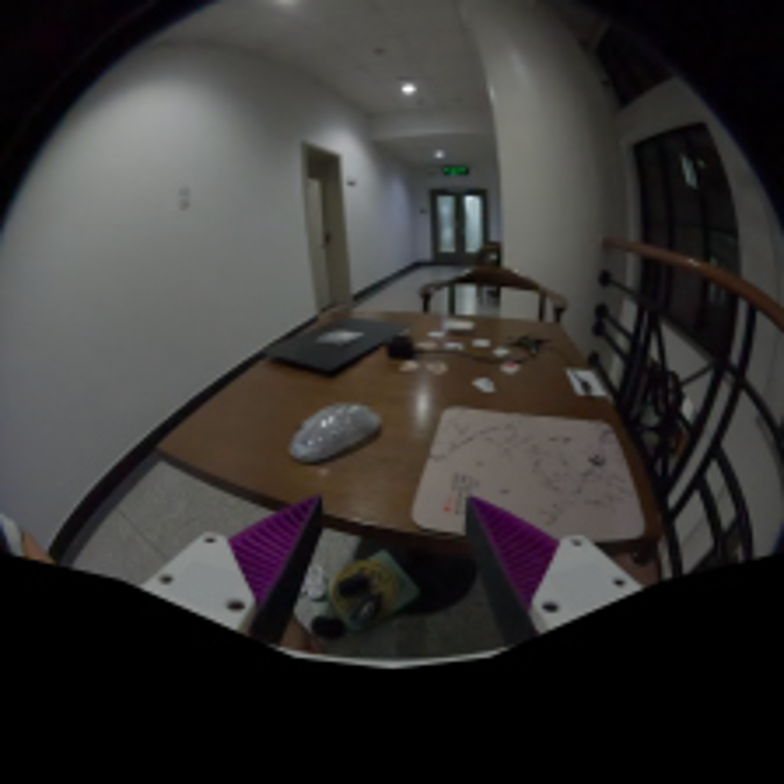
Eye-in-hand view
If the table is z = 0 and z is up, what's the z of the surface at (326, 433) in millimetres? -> 24
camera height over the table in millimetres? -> 249
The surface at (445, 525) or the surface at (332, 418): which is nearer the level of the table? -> surface at (445, 525)
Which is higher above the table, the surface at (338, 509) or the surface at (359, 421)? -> surface at (359, 421)
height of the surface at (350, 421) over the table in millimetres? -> 26
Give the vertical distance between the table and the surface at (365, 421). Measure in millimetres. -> 20
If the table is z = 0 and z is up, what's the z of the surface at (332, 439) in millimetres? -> 18
